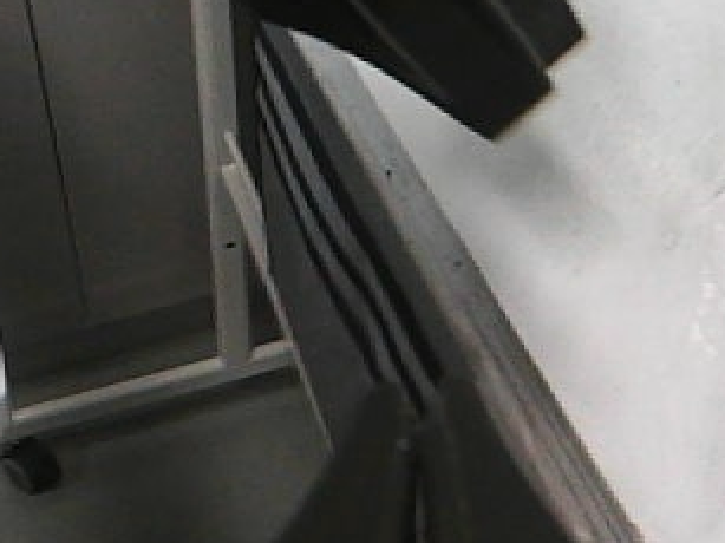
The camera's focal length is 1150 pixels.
From the viewpoint of this photo, the spot at pixel (201, 260) is 134.5 centimeters away.
Taking depth into account, the spot at pixel (449, 414) and the spot at pixel (700, 437) are 26.5 centimeters apart.
Comparing the spot at pixel (700, 437) and the spot at pixel (343, 482), the smaller distance from the camera belongs to the spot at pixel (343, 482).
Of the spot at pixel (449, 414) and the spot at pixel (246, 182), the more remote from the camera is the spot at pixel (246, 182).
Between the spot at pixel (38, 322) and the spot at pixel (360, 24), the one that comes first in depth is the spot at pixel (360, 24).
